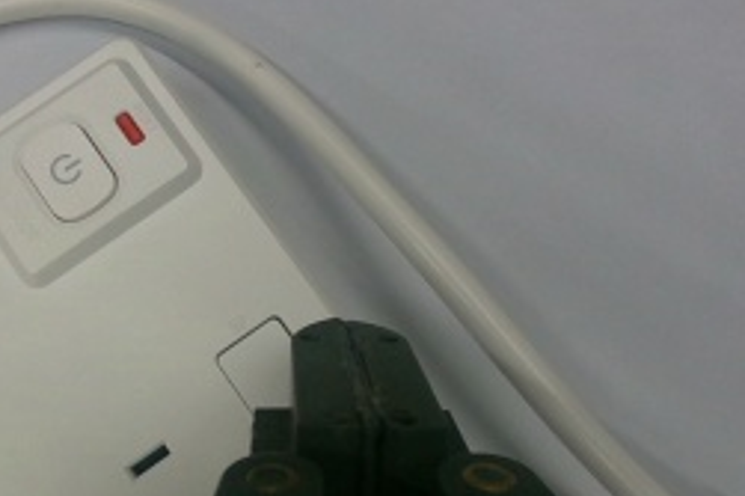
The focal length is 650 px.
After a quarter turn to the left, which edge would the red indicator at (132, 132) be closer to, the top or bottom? bottom
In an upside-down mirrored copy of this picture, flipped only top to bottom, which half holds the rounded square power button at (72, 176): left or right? left
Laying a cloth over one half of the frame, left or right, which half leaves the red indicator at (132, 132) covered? left
